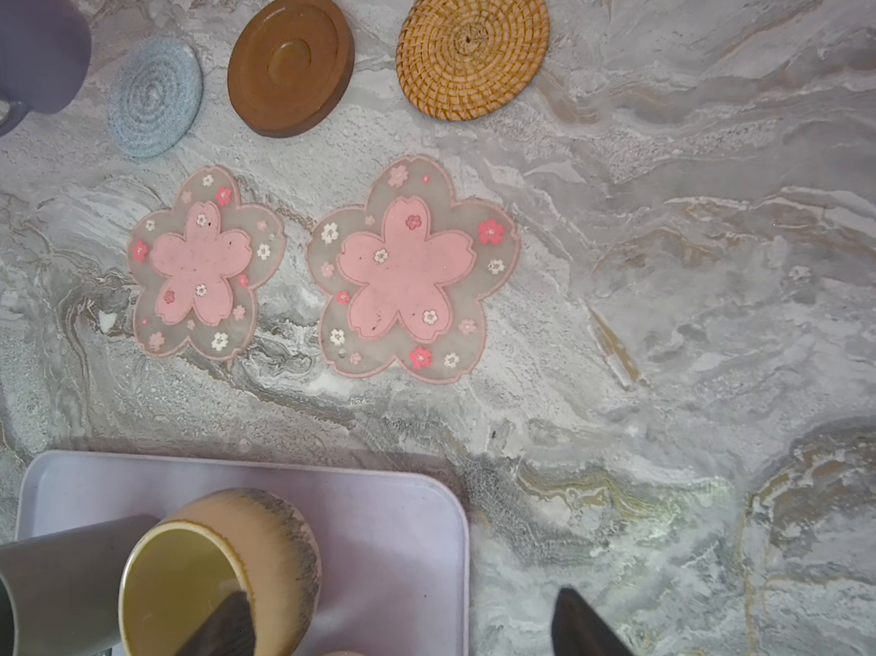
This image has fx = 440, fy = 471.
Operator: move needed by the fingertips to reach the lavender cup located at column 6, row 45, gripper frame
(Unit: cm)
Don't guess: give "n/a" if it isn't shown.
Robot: 23.3 cm to the left, 13.0 cm up and 25.9 cm forward
